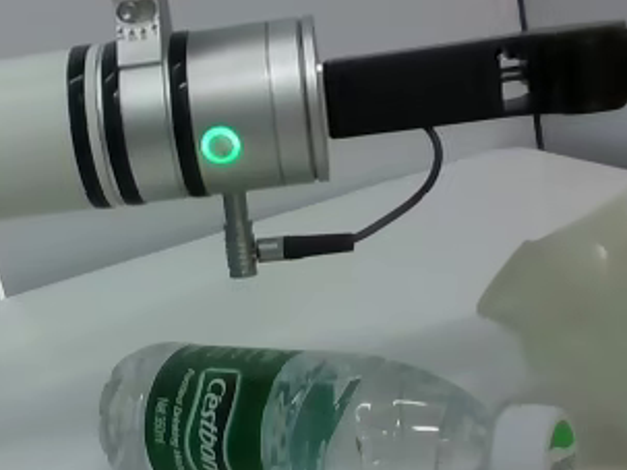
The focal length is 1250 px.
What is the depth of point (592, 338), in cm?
50.3
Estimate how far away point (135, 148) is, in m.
0.414
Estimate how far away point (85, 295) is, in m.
0.800
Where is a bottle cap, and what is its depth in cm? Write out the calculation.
Position in the image: (532, 458)
Opposite edges: (491, 455), (576, 455)
Span in pixels = 576 - 491 = 85 px
Real span ≈ 2.8 cm
Depth = focal length * real span / span in pixels = 1250 * 2.8 / 85 = 41.2 cm
